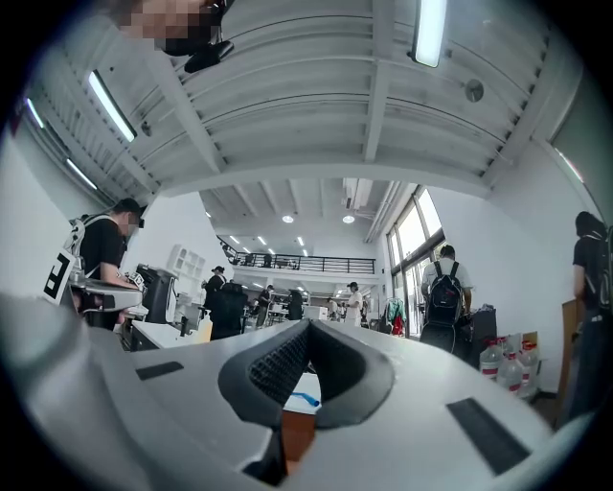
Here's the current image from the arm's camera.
Could you figure out which of pixel (x=302, y=151) and pixel (x=339, y=116) is farther away?
Answer:
pixel (x=302, y=151)
How far does pixel (x=432, y=218) sit from pixel (x=323, y=273) (meters)? No need to be exact.
Answer:
5.0
What depth would a depth sensor at the camera report for pixel (x=368, y=176) (meters)? No need to be exact.
Answer:
1.6
Estimate how far from the lens pixel (x=390, y=288) is. Give it in meters. No need to be exact.
Answer:
5.4
Could you figure out which of pixel (x=388, y=301) and pixel (x=323, y=273) is farther away?
Answer:
pixel (x=323, y=273)
